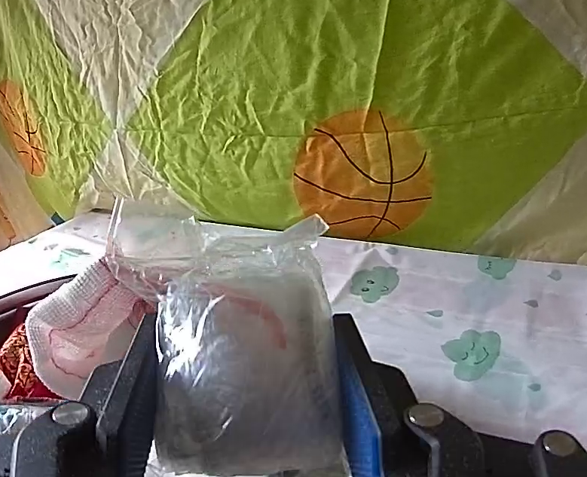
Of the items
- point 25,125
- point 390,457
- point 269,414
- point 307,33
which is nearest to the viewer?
point 390,457

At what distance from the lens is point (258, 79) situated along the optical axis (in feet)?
1.478

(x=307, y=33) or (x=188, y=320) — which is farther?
(x=307, y=33)

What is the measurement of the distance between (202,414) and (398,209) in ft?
1.291

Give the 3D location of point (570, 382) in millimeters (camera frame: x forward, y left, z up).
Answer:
(270, -194, -102)

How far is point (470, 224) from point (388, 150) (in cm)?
11.5

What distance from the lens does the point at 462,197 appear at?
16.99 inches

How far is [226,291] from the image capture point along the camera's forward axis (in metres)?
0.109

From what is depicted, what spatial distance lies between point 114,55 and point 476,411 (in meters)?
0.537

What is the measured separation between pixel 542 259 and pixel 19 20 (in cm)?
77.0

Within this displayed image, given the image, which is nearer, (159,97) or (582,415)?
(582,415)

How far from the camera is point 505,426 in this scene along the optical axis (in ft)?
0.816

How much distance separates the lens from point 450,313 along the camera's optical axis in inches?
14.64

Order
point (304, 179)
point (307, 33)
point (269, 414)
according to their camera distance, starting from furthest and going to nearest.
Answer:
point (304, 179) > point (307, 33) > point (269, 414)

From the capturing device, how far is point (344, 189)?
47.1 centimetres

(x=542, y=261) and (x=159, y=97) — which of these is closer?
(x=542, y=261)

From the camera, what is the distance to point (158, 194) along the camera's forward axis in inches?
23.23

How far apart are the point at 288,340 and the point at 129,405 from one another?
0.040 m

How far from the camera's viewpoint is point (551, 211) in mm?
405

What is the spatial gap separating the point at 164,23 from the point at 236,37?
0.319ft

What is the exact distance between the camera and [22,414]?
0.651ft

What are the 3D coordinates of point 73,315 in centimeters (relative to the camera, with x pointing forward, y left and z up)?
(22.4, 11.5, -4.2)

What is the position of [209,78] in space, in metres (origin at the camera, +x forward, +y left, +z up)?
(0.474, 0.090, 0.172)
